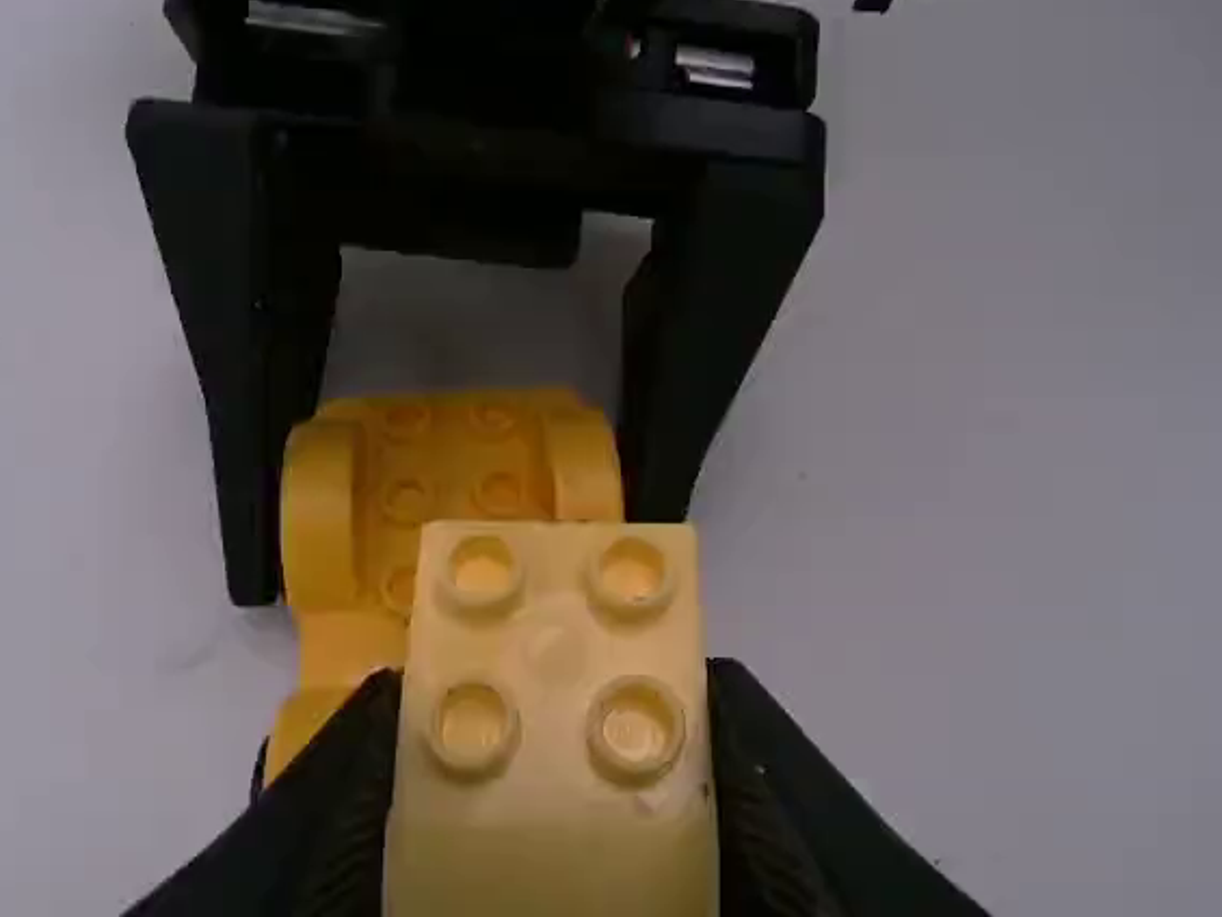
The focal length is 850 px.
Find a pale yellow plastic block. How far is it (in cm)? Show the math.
Position in the image: (556, 749)
Edges: (401, 720), (708, 720)
Size in pixels = 708 - 401 = 307 px
Physical size ≈ 3.1 cm
Distance = focal length · physical size / size in pixels = 850 · 3.1 / 307 = 8.6 cm
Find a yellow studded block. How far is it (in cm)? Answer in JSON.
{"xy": [377, 468], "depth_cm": 14.3}
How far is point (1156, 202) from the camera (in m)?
0.236
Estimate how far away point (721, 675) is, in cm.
8.7
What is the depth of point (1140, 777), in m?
0.150
